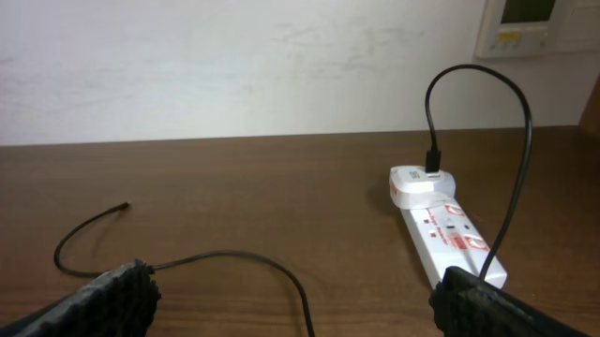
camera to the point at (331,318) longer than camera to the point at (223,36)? no
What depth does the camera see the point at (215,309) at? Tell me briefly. About 28.3 centimetres from the camera.
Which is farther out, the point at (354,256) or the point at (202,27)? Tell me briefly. The point at (202,27) is the more distant one.
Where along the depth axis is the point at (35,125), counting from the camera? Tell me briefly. It's roughly 62.3 centimetres from the lens.
